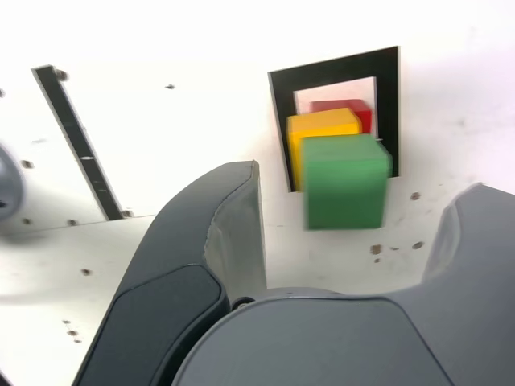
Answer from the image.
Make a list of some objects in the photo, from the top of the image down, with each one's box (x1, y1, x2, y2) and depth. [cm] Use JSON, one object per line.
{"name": "red cube", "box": [310, 99, 373, 134], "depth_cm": 22.3}
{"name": "yellow cube", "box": [287, 108, 361, 191], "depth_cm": 18.7}

